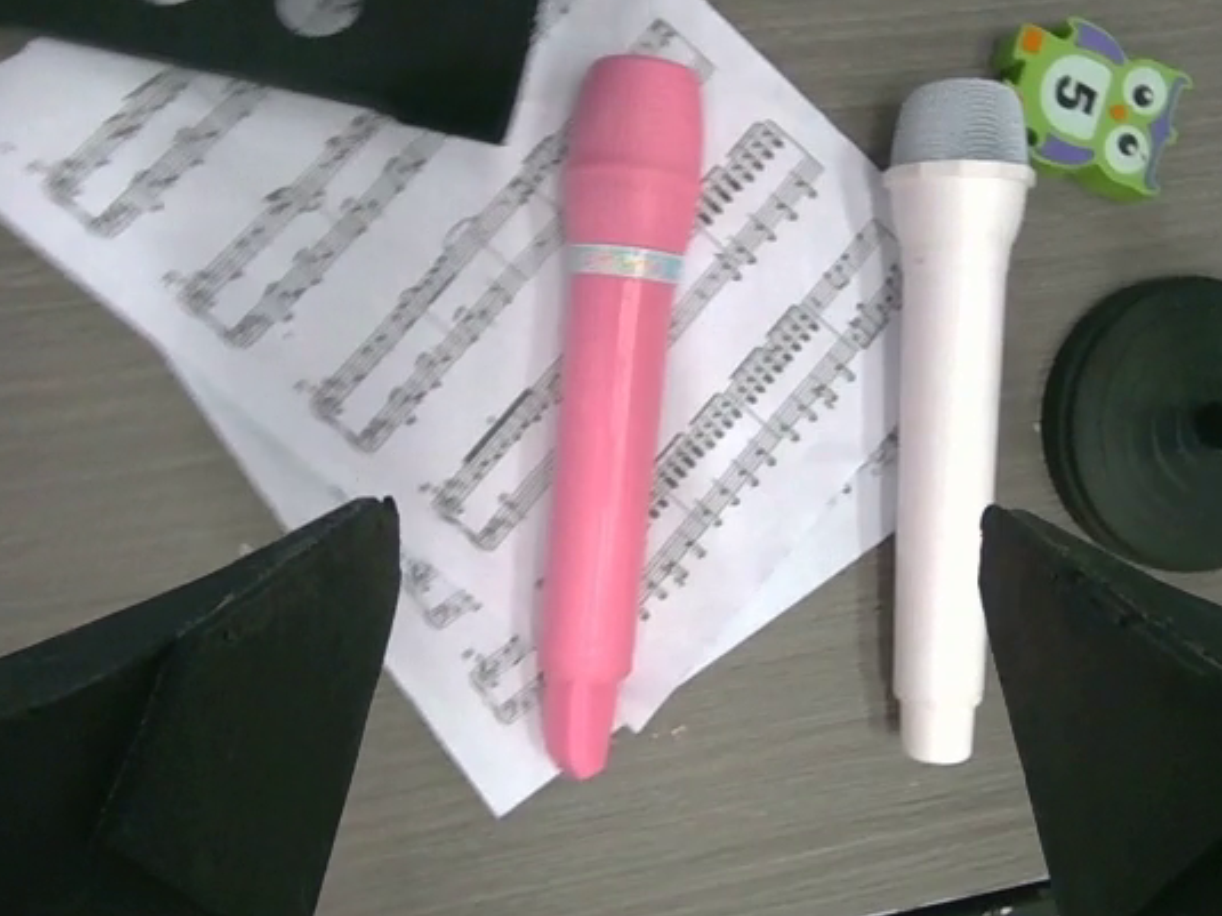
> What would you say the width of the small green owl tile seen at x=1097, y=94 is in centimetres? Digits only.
6.9
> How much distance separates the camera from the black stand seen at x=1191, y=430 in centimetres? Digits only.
35.9
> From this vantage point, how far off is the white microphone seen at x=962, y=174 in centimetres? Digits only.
31.5
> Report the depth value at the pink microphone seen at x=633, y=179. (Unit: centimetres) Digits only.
30.2
